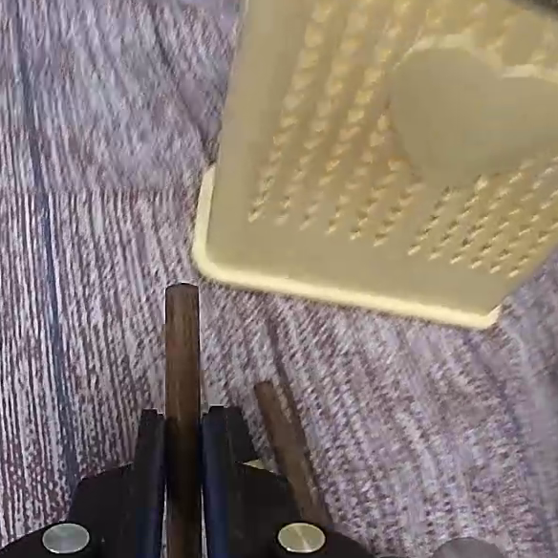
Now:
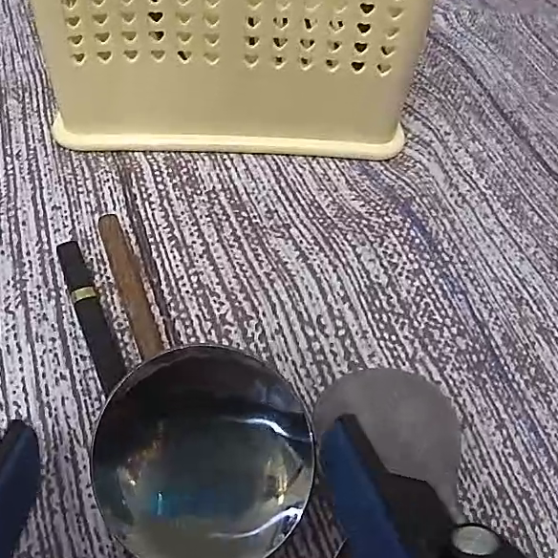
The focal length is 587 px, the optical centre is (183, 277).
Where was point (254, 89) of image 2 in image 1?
[403, 268]
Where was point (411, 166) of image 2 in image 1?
[504, 343]
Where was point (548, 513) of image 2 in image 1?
out of view
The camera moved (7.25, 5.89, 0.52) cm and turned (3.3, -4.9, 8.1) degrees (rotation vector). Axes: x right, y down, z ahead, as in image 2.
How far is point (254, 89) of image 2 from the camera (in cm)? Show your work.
Same point in image 1: (403, 268)
Lens distortion: too large to triangulate
Estimated depth ≈ 18.9 cm
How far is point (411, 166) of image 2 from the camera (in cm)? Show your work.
Same point in image 1: (504, 343)
Lens distortion: too large to triangulate
Estimated depth ≈ 20.1 cm
